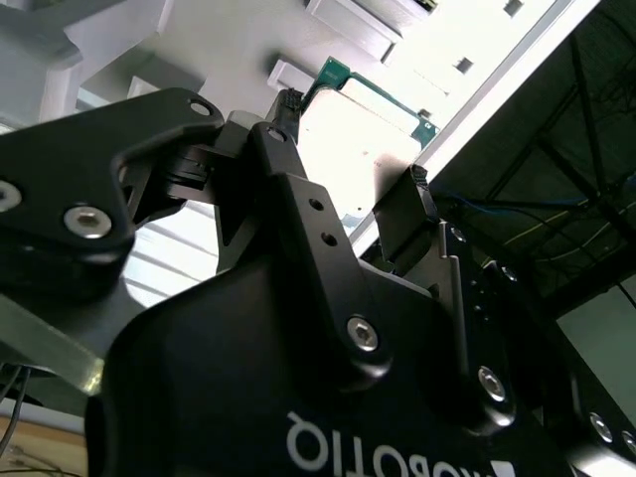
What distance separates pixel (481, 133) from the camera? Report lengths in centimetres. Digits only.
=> 114.2
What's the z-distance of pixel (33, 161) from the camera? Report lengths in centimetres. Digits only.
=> 6.7
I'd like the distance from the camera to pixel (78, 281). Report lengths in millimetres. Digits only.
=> 61
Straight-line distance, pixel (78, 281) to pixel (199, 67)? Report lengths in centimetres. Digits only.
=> 21.9
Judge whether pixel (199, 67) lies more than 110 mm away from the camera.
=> Yes
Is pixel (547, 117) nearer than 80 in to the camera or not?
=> Yes
